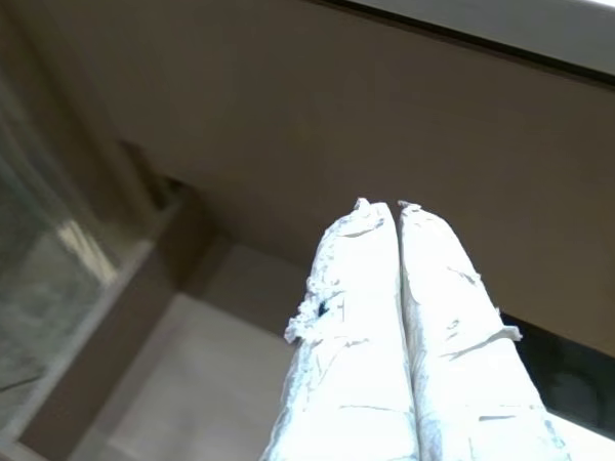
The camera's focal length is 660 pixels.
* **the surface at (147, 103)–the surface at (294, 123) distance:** 16.6 centimeters
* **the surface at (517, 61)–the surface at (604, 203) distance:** 11.8 centimeters
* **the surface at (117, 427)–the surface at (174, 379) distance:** 8.5 centimeters
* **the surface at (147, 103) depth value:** 60.8 centimeters
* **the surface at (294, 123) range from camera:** 51.2 centimeters
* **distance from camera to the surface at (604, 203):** 41.3 centimeters
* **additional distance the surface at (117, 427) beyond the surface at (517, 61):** 42.1 centimeters
